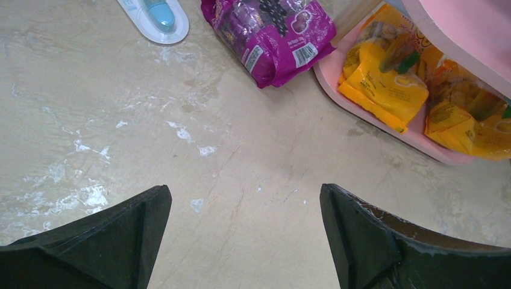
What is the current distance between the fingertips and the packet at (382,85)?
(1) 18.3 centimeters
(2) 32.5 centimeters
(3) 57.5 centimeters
(2)
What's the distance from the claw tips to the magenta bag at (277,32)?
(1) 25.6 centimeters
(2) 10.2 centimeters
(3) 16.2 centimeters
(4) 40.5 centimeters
(1)
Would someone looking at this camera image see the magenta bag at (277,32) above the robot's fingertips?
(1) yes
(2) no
(1)
